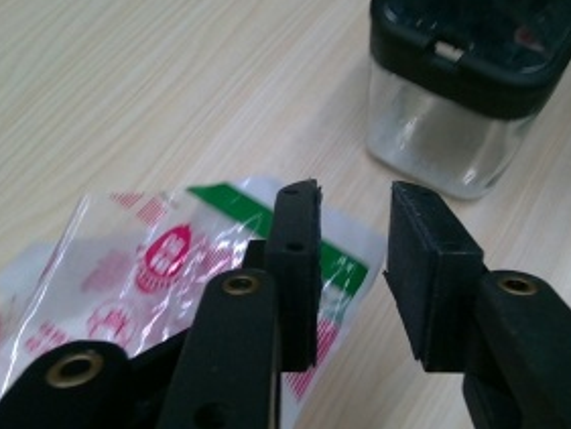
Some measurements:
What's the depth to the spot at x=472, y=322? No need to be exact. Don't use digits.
Eight centimetres
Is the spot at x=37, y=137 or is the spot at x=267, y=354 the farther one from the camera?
The spot at x=37, y=137
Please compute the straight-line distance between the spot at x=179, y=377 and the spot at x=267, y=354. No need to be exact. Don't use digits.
One centimetre
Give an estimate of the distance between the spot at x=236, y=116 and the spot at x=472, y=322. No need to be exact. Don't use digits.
Twenty centimetres
